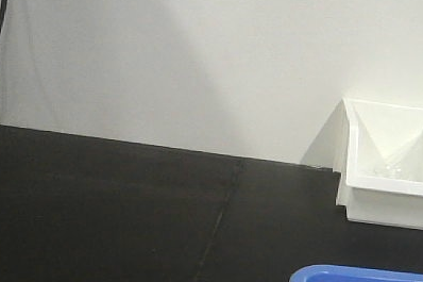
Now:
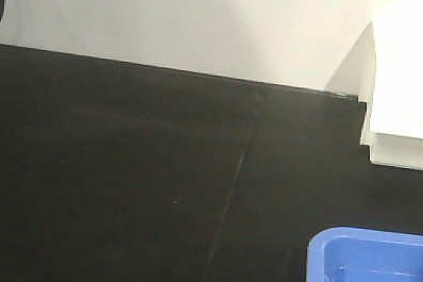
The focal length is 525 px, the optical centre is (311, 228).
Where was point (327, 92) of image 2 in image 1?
[303, 164]
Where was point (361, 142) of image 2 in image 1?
[337, 203]
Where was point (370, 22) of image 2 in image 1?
[341, 100]
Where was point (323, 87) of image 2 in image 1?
[299, 161]
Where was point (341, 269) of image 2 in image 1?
out of view
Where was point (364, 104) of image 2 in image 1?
[338, 174]
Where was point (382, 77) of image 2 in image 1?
[354, 137]
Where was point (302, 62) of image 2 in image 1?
[278, 137]
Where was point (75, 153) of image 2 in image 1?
[53, 210]
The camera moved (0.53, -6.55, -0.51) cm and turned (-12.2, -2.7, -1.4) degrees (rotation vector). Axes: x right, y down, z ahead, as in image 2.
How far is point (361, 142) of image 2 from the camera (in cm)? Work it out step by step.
Match in image 1: (337, 203)
Lens distortion: small
Corrected for the turn = (337, 203) rotated by (12.2, 2.7, 1.4) degrees = (365, 89)
Disparity in y = 89 - 142 = -53 px
Pixels from centre = 89 - 228 = -139 px
Depth = (focal length × move down - pixels from centre × move ahead) / disparity = (525 × (-6.55) - (-139) × (-0.51)) / (-53) = (-3438.75 - 70.89) / (-53) = -3509.64 / (-53) = 66.2 cm
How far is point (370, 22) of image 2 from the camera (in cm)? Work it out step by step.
Match in image 1: (341, 100)
Lens distortion: small
Corrected for the turn = (341, 100) rotated by (12.2, 2.7, 1.4) degrees = (374, -27)
Disparity in y = -27 - 22 = -49 px
Pixels from centre = -27 - 228 = -255 px
Depth = (focal length × move down - pixels from centre × move ahead) / disparity = (525 × (-6.55) - (-255) × (-0.51)) / (-49) = (-3438.75 - 130.05) / (-49) = -3568.8 / (-49) = 72.8 cm
